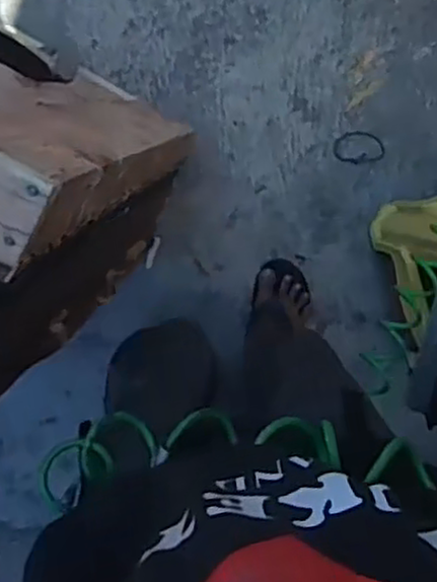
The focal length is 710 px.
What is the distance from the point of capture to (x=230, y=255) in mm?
1375

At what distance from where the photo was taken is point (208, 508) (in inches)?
14.80

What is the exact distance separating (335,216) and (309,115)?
0.203m

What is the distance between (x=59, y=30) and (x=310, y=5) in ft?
1.547

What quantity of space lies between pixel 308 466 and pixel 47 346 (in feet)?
1.411

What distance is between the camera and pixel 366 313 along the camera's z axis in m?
1.389

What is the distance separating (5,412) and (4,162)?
36.19 inches

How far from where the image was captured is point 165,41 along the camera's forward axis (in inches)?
52.20

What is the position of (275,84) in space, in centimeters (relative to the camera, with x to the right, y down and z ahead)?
(11.1, -39.8, 133.9)

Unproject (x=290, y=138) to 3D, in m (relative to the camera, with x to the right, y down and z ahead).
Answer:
(0.142, -0.297, 1.351)

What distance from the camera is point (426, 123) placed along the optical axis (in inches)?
53.49

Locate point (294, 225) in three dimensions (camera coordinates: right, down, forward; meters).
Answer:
(0.150, -0.129, 1.363)

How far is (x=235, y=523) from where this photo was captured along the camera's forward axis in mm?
365

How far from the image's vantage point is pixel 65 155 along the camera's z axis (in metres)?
0.639

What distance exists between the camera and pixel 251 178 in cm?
135.6

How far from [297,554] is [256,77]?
113.9 cm

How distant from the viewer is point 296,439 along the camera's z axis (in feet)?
1.853
